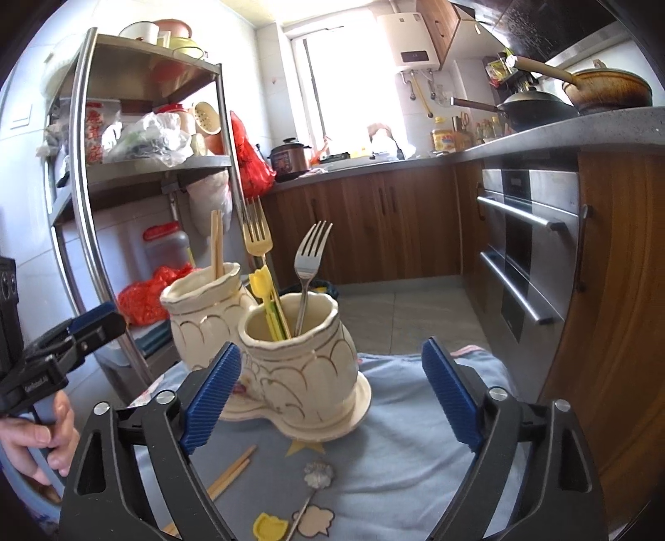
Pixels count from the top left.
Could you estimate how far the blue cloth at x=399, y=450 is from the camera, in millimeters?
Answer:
172 millimeters
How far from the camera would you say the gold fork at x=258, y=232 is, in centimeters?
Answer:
25 centimeters
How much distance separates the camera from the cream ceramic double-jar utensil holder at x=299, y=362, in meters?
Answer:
0.16 meters
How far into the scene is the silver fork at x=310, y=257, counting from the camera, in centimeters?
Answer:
22 centimeters
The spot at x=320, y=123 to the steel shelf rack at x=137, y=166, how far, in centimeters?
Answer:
175 centimeters
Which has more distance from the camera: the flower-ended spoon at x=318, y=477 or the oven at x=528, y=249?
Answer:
the oven
